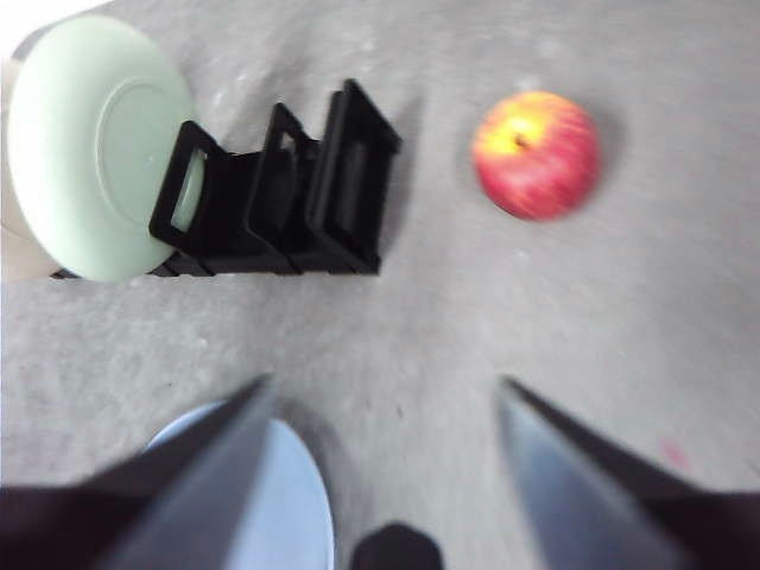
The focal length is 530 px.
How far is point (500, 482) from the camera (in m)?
0.310
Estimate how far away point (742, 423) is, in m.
0.270
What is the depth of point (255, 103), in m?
0.526
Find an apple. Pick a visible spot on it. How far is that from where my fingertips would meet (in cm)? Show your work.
Where the fingertips would meet: at (389, 386), depth ≈ 13.4 cm
Apple: at (537, 143), depth ≈ 30.2 cm
Forward = object depth − fingertip depth = 30.2 − 13.4 = 16.8 cm
Right of the fingertips ≈ 8.3 cm
Down from the fingertips ≈ -10.5 cm
Straight-line distance = √(forward² + right² + down²) = √(16.8² + 8.3² + (-10.5)²) = 21.5 cm
